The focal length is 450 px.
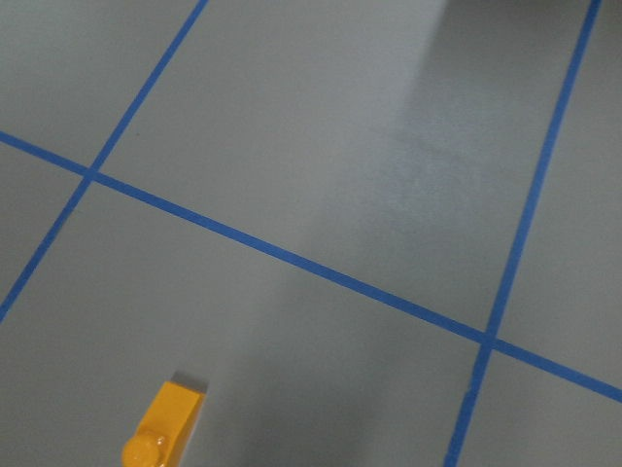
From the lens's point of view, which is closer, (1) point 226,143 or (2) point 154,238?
(2) point 154,238

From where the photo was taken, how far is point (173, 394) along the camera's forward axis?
1.169 feet

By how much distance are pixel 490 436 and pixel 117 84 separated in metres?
0.485

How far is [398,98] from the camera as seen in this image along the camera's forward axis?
18.02 inches

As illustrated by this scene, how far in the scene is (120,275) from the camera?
0.408 metres

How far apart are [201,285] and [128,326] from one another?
7.1 cm

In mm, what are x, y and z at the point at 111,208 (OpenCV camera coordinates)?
(-192, -22, 428)

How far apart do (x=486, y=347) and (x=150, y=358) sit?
0.286 m

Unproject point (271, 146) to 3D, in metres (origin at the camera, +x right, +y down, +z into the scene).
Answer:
(-0.040, -0.085, 0.445)

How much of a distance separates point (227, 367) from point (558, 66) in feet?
1.449

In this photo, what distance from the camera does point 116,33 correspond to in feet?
1.618

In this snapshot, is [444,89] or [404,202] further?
[444,89]

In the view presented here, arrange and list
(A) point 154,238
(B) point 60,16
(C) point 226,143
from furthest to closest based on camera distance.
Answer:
(B) point 60,16
(C) point 226,143
(A) point 154,238

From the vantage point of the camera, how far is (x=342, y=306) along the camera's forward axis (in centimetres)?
39.4

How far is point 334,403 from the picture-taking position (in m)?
0.370

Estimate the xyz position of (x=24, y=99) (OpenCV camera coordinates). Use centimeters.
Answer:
(-30.2, -13.9, 47.0)

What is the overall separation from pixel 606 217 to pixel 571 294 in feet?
0.274

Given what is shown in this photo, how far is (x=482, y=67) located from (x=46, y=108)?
0.455 m

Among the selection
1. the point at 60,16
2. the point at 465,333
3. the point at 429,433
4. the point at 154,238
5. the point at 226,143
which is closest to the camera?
the point at 429,433

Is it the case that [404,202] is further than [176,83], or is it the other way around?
[176,83]

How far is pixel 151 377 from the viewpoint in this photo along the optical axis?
38.0 centimetres

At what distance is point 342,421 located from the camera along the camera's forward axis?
0.365 metres

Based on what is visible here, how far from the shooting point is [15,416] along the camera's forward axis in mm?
372
